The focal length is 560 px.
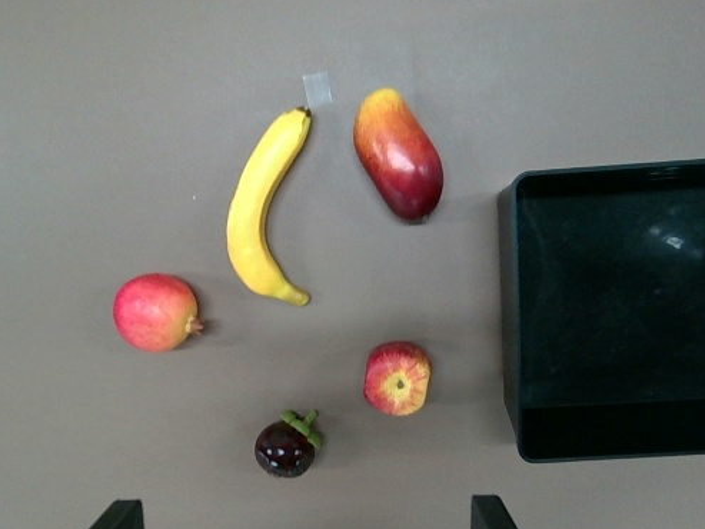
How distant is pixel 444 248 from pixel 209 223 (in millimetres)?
238

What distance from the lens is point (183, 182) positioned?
56.1 centimetres

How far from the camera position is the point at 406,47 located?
0.533 m

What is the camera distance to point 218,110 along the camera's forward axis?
21.68 inches

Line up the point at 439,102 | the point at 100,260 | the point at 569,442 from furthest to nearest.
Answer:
the point at 100,260
the point at 439,102
the point at 569,442

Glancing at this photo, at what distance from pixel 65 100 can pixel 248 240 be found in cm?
23.7

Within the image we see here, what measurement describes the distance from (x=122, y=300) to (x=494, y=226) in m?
0.364

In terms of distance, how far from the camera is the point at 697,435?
0.491m

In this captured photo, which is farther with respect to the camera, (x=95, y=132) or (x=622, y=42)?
(x=95, y=132)

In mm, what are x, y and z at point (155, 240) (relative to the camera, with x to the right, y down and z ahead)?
(-203, -24, 571)

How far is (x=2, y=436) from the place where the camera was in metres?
0.610

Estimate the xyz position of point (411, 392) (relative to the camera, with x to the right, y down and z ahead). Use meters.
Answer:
(0.055, 0.120, 0.511)

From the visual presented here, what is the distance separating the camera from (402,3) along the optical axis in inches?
20.81

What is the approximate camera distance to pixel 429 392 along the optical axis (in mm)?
574

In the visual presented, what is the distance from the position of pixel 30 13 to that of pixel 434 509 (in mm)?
654

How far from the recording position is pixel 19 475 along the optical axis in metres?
0.615

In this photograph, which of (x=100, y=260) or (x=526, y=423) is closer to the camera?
(x=526, y=423)

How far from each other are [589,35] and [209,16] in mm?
356

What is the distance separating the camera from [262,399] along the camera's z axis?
0.586 m

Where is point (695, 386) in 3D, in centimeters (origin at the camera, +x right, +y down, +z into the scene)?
(34.9, 12.5, 55.6)

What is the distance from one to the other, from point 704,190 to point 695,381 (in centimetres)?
19.0

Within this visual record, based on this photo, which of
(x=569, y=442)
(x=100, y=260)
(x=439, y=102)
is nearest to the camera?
(x=569, y=442)
